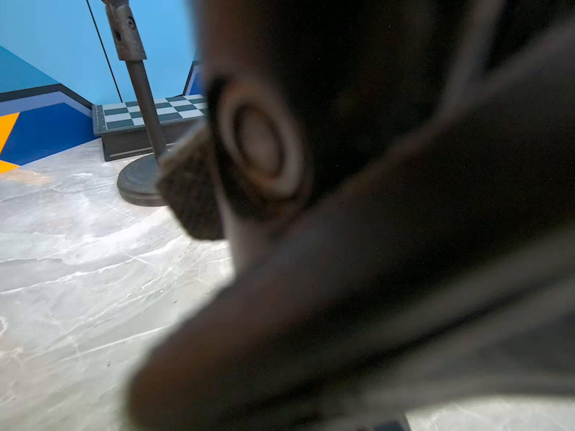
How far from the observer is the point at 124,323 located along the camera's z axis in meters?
0.177

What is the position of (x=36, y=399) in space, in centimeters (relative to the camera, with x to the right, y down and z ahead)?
(-14.3, 9.9, 14.3)

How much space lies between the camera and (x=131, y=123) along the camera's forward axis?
37.9 cm

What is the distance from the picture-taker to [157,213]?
273mm

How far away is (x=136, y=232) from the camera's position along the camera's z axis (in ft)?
0.820

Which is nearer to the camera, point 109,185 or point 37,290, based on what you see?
point 37,290

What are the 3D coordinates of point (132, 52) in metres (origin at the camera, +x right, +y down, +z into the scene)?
(-0.153, -0.151, 0.240)

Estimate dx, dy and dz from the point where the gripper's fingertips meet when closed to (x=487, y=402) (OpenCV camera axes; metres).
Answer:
(0.118, 0.057, 0.048)

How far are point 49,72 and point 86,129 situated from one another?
3.46 inches

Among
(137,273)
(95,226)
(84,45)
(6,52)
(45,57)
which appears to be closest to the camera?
(137,273)

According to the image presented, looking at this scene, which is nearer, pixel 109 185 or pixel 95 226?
pixel 95 226

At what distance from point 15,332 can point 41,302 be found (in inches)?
0.85

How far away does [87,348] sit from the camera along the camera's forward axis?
164mm

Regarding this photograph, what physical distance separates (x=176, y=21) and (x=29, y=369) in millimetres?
654

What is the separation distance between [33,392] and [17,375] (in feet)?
0.058

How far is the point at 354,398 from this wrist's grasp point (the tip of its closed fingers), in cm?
6.4

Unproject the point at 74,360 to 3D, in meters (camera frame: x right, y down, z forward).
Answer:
(-0.136, 0.087, 0.158)

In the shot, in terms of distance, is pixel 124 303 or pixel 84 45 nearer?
pixel 124 303

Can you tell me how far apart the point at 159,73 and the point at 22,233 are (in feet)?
1.448

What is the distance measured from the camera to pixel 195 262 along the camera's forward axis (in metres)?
0.221

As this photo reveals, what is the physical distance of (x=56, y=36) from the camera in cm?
37.9

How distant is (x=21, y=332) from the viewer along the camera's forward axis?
0.561ft

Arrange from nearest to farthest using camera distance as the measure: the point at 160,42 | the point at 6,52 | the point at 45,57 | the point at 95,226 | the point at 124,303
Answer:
the point at 124,303, the point at 95,226, the point at 6,52, the point at 45,57, the point at 160,42

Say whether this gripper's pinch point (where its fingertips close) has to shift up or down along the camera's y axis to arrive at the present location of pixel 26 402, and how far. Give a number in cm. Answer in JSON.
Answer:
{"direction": "down", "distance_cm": 5.0}

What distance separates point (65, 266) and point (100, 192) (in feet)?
0.383

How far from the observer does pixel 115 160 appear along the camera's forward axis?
0.366 m

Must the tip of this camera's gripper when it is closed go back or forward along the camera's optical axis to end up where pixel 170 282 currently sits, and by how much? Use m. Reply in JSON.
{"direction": "forward", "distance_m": 0.109}
